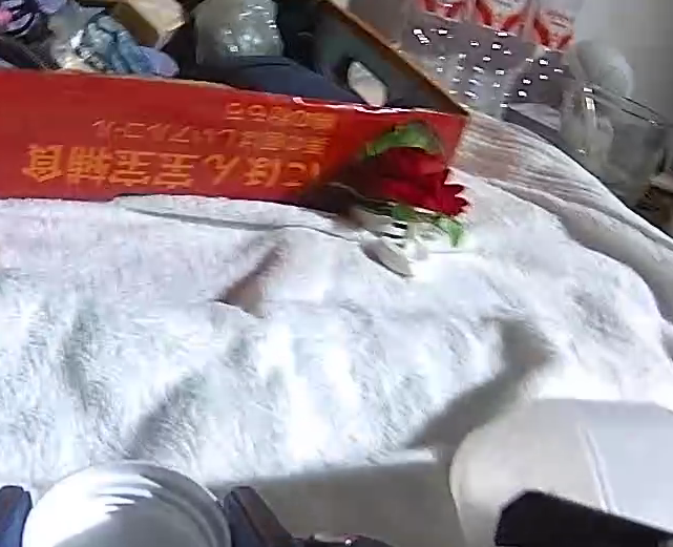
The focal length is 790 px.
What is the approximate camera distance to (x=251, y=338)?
0.27 m

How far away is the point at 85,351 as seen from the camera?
0.25 metres

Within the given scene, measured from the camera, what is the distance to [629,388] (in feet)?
1.09

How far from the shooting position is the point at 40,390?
240 millimetres

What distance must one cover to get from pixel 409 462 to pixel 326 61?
374 millimetres

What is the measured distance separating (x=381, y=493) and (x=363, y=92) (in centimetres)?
33.8

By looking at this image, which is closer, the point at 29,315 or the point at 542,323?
the point at 29,315

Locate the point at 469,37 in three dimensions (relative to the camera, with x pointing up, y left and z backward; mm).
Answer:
(227, -138, -737)

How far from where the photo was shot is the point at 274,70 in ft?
1.45

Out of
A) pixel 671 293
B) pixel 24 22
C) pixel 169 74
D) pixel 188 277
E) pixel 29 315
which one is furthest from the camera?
pixel 169 74

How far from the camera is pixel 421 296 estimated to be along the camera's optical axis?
14.77 inches

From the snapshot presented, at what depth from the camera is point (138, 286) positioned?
32.2 centimetres

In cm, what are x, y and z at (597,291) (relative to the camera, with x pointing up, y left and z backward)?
(-0.9, -15.1, -43.1)

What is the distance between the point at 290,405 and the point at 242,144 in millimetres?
164

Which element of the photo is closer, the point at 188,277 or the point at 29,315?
the point at 29,315

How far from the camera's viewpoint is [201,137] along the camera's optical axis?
0.37 m

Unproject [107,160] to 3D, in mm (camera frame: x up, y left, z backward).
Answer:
(54, 107, -357)

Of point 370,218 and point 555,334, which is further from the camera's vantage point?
point 370,218

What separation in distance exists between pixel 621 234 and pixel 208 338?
0.965ft

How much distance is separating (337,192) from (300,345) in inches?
6.17

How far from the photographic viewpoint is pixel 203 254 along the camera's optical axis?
0.36 metres

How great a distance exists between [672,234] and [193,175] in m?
0.45

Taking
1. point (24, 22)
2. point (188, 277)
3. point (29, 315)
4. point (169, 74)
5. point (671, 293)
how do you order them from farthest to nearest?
point (169, 74), point (671, 293), point (24, 22), point (188, 277), point (29, 315)
